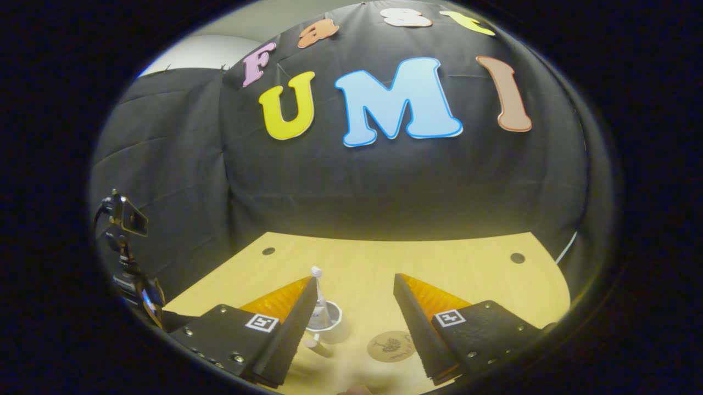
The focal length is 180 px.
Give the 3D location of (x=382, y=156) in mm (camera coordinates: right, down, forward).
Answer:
(89, -152, 497)

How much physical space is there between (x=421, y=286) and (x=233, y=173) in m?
0.99

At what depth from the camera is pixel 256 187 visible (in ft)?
2.45

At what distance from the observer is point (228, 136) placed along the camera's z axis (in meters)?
0.71

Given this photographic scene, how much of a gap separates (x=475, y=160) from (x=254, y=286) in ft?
2.48

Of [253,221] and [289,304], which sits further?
[253,221]

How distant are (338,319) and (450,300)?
21.3cm

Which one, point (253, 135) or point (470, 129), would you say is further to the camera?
point (253, 135)

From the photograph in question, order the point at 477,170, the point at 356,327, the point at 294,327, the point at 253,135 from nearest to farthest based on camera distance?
the point at 294,327 < the point at 356,327 < the point at 477,170 < the point at 253,135

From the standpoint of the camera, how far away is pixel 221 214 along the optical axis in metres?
0.78

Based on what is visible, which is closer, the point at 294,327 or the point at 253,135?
the point at 294,327

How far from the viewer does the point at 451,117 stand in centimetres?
35.8

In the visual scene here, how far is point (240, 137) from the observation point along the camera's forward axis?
2.233ft

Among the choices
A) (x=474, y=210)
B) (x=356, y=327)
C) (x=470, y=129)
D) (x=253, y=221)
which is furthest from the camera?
(x=253, y=221)

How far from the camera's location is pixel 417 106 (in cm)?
38.7

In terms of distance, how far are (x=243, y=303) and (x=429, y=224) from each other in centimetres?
62.2

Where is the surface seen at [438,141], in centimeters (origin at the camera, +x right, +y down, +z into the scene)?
(23.2, -18.6, 41.2)

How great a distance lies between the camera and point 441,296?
0.304 ft

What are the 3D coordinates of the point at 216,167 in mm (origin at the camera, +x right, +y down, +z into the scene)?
(-739, -217, 728)

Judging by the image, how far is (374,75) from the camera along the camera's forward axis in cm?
40.4

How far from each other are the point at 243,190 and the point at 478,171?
3.275 ft

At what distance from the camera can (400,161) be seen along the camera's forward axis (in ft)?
1.58

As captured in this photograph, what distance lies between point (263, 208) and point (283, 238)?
0.671 ft
